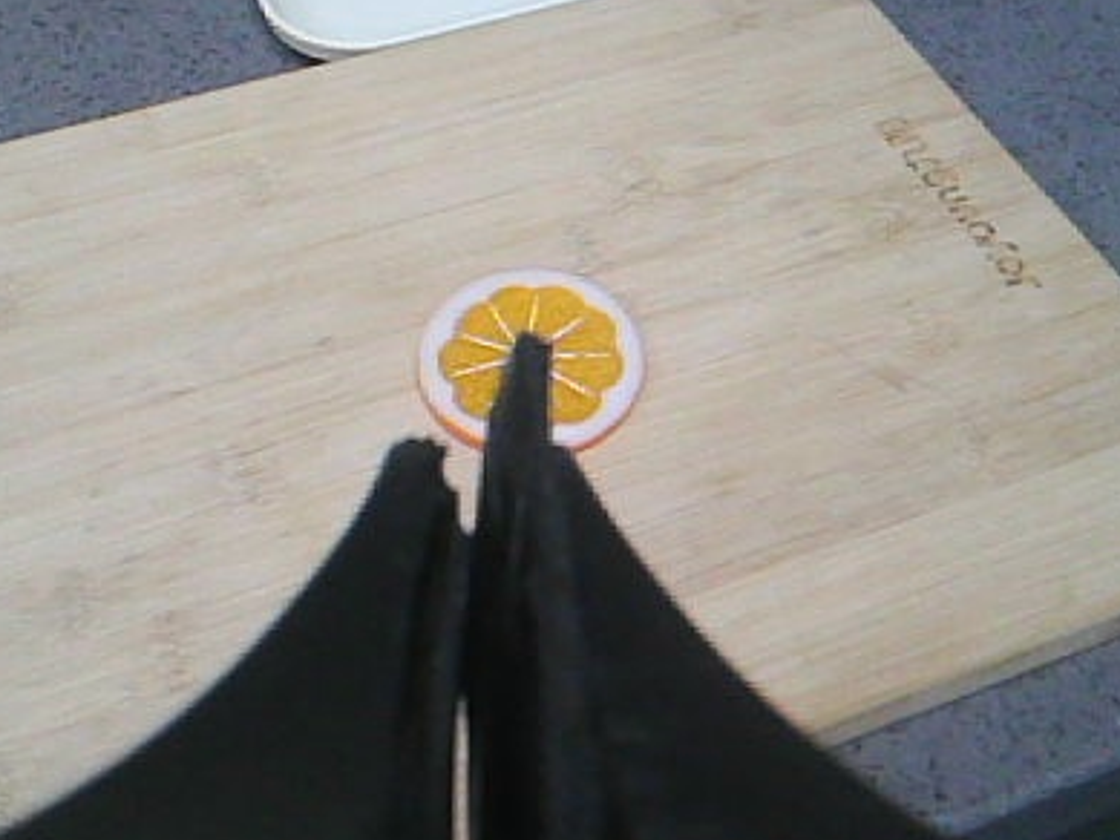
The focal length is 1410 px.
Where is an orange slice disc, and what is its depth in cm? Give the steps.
Location: (597, 361)
Endpoints: (418, 359), (643, 359)
Size in pixels = 643 - 418 = 225 px
Real size: about 5.6 cm
Distance from the camera = focal length * real size / size in pixels = 1410 * 5.6 / 225 = 35.1 cm
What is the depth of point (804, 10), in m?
0.452
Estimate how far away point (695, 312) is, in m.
0.367
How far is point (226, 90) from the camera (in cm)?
42.8
